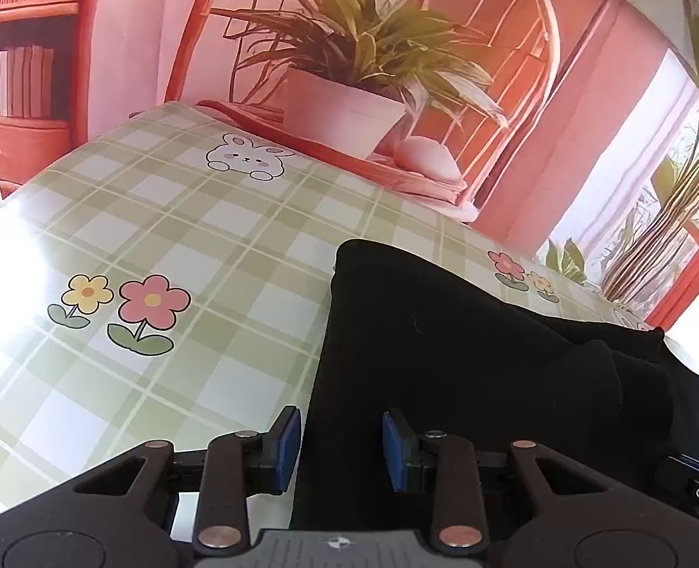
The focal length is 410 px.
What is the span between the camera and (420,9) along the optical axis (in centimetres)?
32.9

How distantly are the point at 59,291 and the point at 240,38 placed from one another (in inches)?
12.30

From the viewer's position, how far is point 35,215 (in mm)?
225

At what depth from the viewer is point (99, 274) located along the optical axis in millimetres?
214

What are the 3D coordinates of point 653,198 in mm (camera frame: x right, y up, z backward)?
(407, 124, -422)

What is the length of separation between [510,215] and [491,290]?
21.4cm

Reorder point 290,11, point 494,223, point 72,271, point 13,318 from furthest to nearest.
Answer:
point 494,223 > point 290,11 > point 72,271 > point 13,318

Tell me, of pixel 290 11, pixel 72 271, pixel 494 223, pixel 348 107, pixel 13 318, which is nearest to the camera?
pixel 13 318

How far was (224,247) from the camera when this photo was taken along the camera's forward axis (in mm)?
263

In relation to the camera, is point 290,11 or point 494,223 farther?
point 494,223

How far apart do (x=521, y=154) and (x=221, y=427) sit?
1.416 feet

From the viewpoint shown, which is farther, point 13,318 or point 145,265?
point 145,265

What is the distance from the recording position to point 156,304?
0.22 meters

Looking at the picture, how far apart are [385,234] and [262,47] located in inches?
9.60

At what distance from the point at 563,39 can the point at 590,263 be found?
0.33 m

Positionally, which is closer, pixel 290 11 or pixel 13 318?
pixel 13 318

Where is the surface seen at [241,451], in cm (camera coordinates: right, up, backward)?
(-2.6, -4.0, -9.0)

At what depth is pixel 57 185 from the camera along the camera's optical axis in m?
0.25

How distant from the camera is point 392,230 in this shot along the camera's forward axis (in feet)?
1.11

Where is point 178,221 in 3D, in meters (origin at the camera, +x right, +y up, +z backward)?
(-0.119, 0.046, -0.266)

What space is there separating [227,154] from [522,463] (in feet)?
1.12

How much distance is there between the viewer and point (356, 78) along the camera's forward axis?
1.287 feet

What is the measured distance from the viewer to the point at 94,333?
189mm
